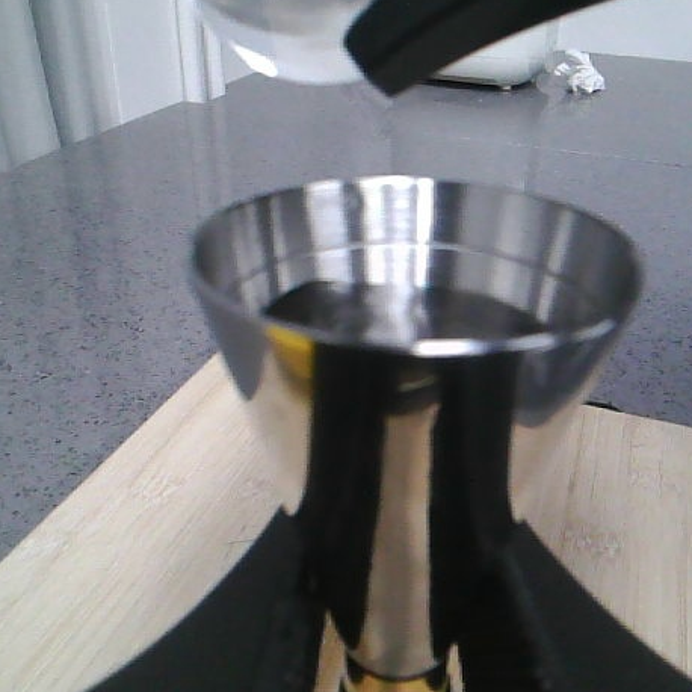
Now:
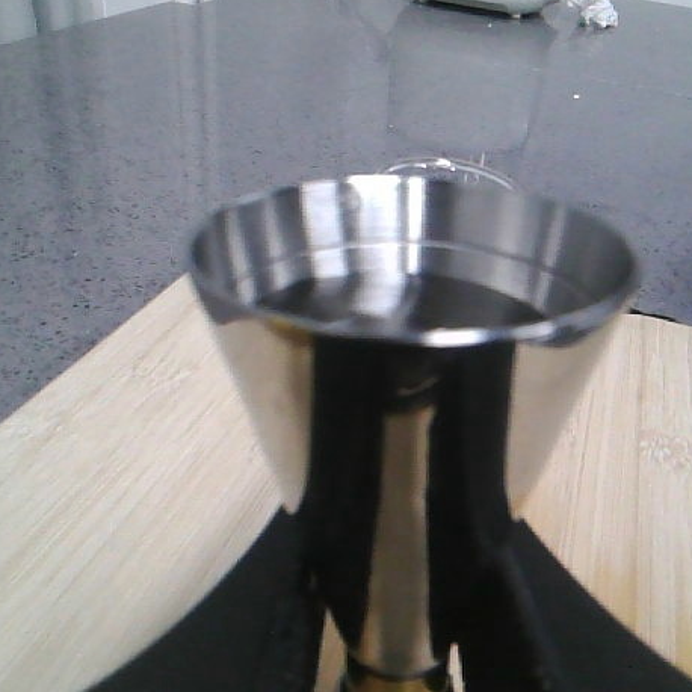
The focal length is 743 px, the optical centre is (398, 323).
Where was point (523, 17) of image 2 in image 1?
[513, 88]
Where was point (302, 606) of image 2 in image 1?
on the gripper
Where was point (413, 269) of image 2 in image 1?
moved
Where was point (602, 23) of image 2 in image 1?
[588, 89]
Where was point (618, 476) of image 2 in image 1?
hidden
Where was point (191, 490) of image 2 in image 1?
[172, 598]
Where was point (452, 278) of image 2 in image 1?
moved
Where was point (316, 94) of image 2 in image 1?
hidden
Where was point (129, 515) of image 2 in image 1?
[120, 624]
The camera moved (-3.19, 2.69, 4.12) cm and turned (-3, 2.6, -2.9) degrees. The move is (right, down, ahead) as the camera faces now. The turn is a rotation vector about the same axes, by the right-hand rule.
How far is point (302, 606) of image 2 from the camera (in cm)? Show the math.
Same point in image 1: it moves with the camera, so can't triangulate
Estimated depth ≈ 8.4 cm
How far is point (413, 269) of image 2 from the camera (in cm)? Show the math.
Same point in image 1: it moved, so can't triangulate
Estimated depth ≈ 9.8 cm
